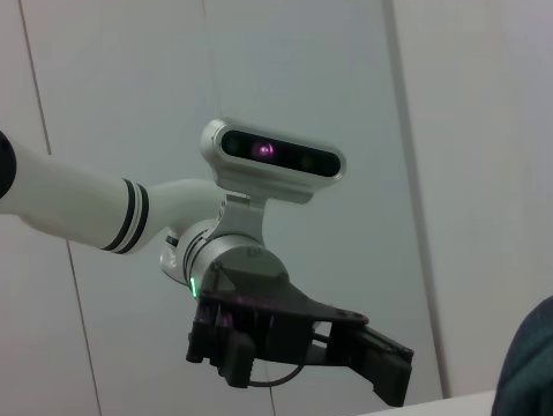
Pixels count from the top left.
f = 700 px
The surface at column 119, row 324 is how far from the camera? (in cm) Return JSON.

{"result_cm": 149.7}

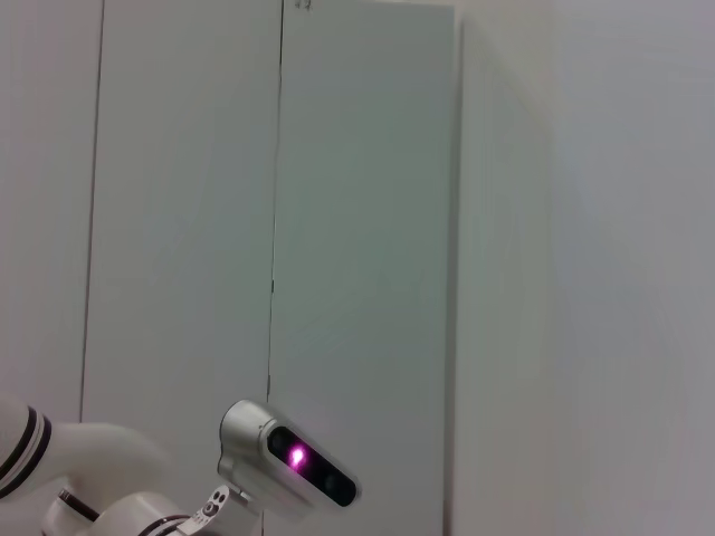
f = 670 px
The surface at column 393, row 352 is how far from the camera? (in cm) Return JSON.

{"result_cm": 137.2}

